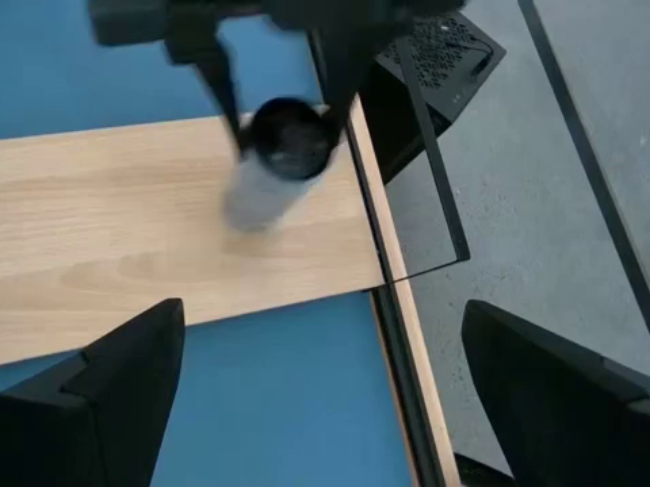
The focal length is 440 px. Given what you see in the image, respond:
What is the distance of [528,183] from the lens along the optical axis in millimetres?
1615

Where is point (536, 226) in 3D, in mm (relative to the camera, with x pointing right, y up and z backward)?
(727, 58, -1579)

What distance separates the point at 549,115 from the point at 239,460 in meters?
1.762

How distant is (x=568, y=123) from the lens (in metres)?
1.737

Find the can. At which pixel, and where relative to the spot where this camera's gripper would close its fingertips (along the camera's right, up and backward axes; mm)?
(262, 176), offset (-41, 62, -167)

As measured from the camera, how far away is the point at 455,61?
3.053ft

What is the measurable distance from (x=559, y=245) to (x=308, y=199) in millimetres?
1422

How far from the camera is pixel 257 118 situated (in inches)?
10.12

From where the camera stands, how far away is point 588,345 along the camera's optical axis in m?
1.521

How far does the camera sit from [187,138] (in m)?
0.412

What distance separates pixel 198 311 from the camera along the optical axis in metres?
0.378

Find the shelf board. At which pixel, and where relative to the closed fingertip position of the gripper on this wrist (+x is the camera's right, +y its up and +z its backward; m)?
(94, 244), offset (-0.203, 0.019, -0.257)

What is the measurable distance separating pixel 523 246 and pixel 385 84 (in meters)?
0.915

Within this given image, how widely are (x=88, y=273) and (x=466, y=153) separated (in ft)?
4.718

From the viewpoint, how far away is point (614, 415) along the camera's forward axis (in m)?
0.067

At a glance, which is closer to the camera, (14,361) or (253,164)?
(253,164)

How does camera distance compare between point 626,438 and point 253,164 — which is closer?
point 626,438

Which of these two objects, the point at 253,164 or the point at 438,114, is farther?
the point at 438,114

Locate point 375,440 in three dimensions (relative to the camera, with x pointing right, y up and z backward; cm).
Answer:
(4.6, -18.4, -41.2)
